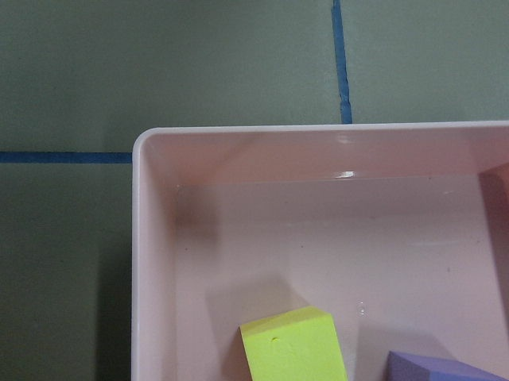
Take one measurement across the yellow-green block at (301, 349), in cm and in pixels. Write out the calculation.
Physical span ≈ 6.0 cm
Opposite edges: (248, 363), (337, 341)
Span in the image = √((337 − 248)² + (363 − 341)²) = 92 px
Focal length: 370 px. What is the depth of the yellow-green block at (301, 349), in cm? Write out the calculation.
Distance = focal length × physical span / span in the image = 370 × 6.0 / 92 = 24.1 cm
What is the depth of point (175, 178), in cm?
30.1
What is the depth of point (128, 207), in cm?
31.3
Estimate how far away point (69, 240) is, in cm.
30.4
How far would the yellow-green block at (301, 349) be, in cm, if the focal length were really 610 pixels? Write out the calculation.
Distance = focal length × physical span / span in the image = 610 × 6.0 / 92 = 39.8 cm
